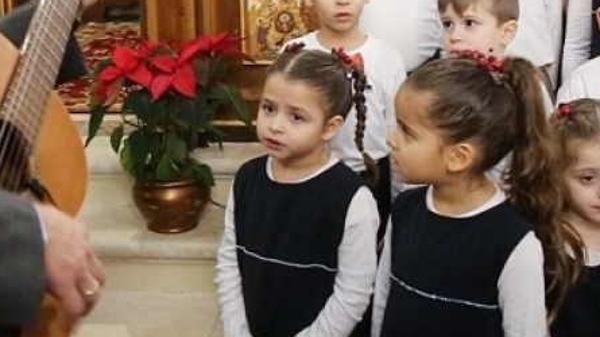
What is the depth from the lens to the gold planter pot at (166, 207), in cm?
364.5
